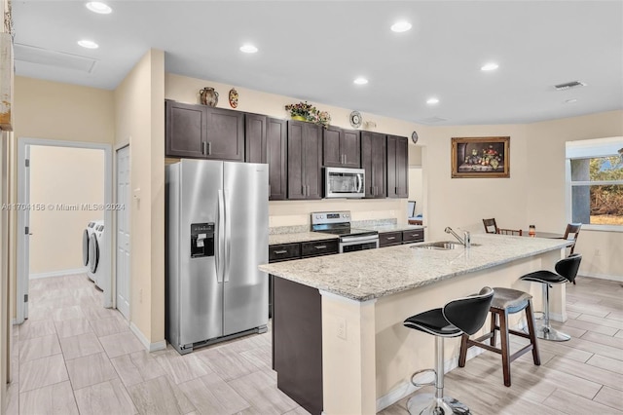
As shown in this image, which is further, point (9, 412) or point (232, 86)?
point (232, 86)

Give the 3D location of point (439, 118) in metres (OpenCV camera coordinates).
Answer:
(2.16, -1.51, 6.18)

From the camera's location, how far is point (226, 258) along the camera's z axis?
3.54 meters

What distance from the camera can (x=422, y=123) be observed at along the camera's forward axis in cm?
664

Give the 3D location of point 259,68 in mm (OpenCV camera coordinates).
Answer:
(-543, -1447, 3816)

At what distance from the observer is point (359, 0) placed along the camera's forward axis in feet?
8.25

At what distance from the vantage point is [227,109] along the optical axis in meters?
4.11

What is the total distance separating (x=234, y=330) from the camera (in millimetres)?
3617

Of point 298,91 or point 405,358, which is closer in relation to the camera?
point 405,358

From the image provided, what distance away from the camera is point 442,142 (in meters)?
6.98

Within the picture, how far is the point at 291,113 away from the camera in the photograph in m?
4.89

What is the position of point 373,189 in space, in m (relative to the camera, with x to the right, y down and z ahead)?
(0.96, -0.28, 5.70)

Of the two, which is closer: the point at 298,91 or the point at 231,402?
the point at 231,402

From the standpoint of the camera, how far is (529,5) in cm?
259

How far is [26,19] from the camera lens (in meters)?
2.79

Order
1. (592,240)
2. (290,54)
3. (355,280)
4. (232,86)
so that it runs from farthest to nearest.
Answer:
(592,240)
(232,86)
(290,54)
(355,280)

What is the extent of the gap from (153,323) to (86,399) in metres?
0.85

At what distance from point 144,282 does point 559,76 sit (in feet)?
16.2

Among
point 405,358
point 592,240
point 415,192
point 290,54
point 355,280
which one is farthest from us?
point 415,192

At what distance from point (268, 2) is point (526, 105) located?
4.50m

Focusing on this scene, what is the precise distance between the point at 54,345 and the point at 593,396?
4570mm

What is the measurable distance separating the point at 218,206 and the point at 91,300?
115 inches

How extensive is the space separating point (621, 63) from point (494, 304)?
2.98m
